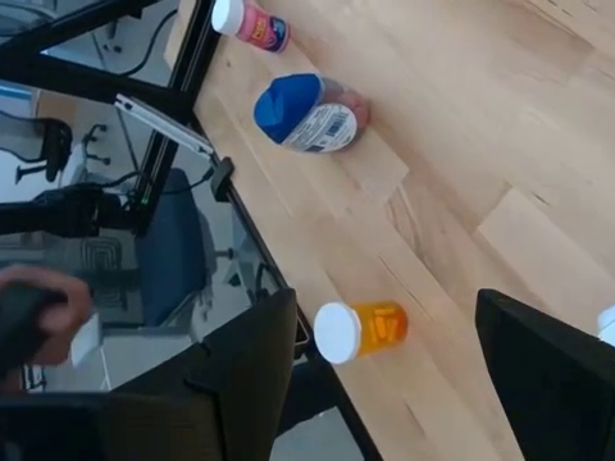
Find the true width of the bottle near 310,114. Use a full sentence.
To fit around the bottle near 310,114, the fingers should spread 9.0 cm.
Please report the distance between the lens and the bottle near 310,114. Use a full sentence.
The bottle near 310,114 is at a depth of 33.9 cm.
